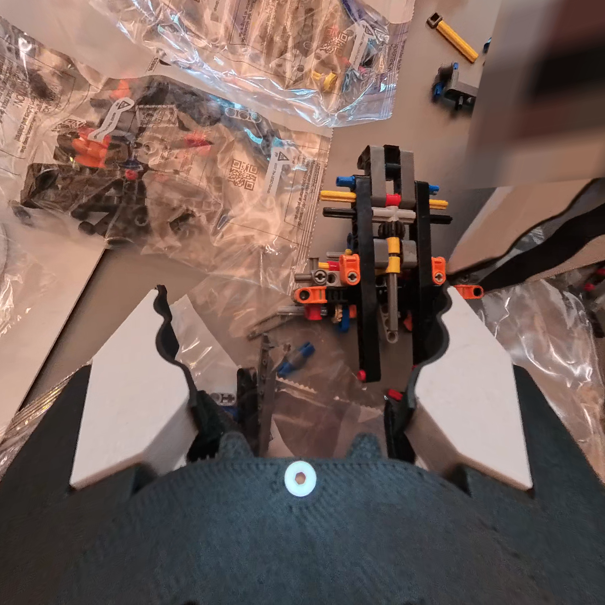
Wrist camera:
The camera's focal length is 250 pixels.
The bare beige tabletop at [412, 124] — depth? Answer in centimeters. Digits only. 18.1
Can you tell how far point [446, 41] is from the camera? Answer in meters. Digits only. 0.193
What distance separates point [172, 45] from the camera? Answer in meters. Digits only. 0.159
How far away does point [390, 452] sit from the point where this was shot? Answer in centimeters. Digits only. 14.3
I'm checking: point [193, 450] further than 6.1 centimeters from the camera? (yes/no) Yes
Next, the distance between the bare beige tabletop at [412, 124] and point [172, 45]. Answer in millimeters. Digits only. 165
